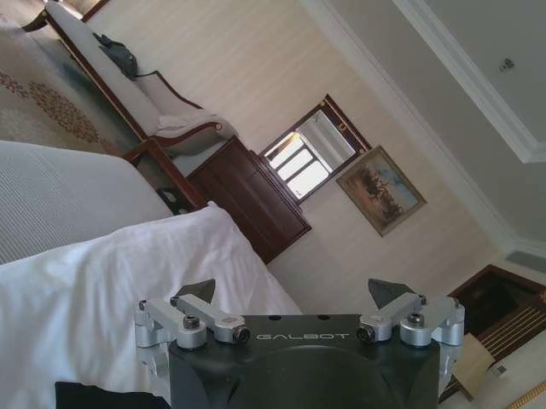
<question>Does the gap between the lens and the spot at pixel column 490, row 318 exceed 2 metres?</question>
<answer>yes</answer>
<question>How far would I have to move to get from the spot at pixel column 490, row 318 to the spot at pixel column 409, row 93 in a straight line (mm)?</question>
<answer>2364 millimetres</answer>
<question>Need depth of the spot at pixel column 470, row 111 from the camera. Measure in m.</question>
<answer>2.757 metres</answer>
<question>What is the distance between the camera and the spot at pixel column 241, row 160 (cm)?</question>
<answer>325.5 centimetres</answer>
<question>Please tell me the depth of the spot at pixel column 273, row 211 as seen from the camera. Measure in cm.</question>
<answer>327.5 centimetres</answer>
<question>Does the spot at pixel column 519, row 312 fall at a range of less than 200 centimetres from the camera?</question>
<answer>no</answer>
